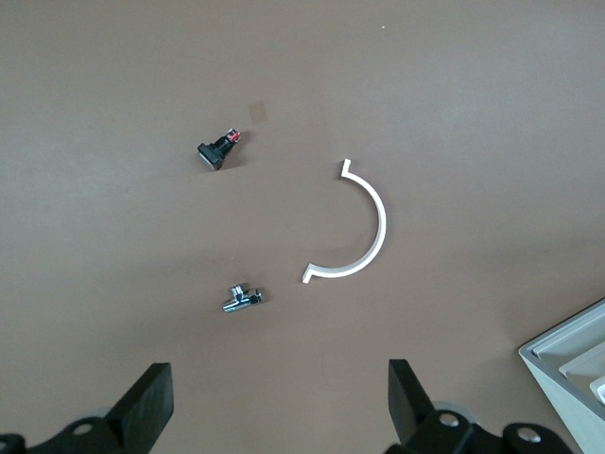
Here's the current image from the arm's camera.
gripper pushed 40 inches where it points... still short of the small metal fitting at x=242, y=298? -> No.
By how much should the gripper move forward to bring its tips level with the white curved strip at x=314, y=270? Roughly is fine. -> ~15 inches.
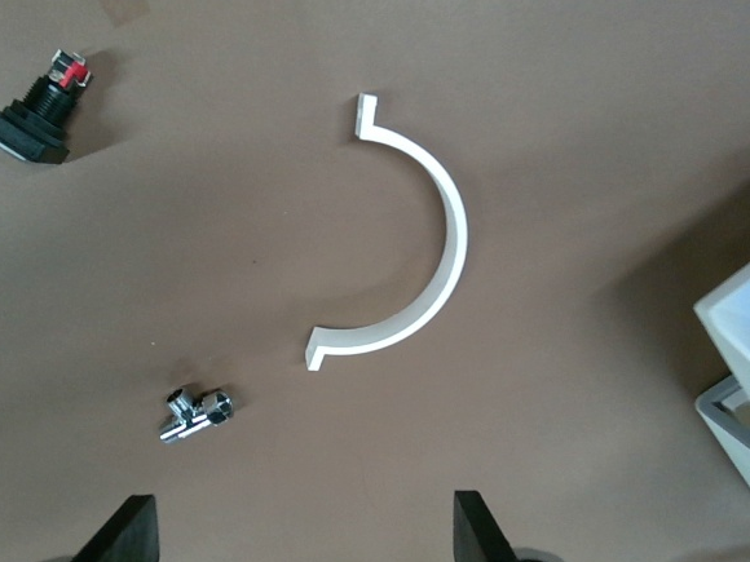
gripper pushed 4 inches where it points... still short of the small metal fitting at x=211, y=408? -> Yes.
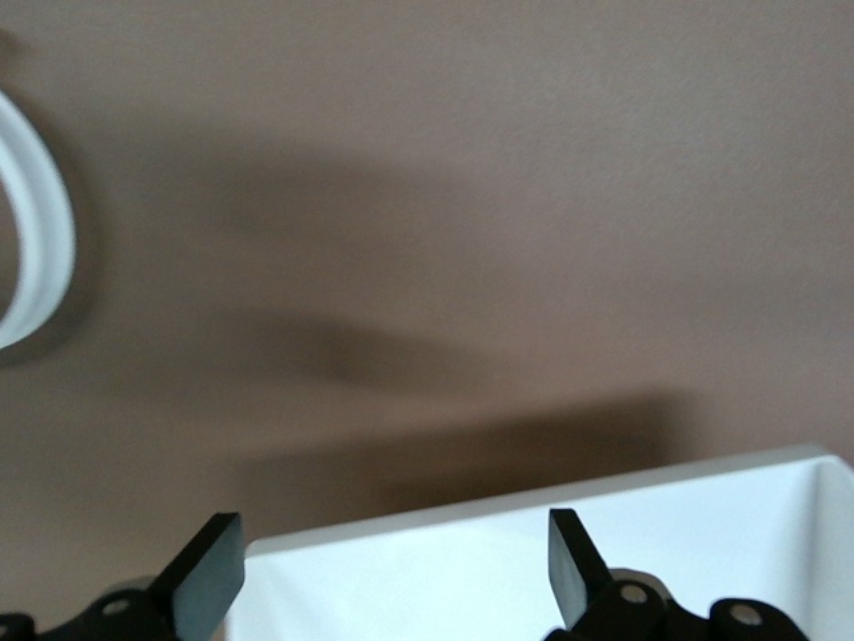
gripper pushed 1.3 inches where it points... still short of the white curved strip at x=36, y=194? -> Yes.
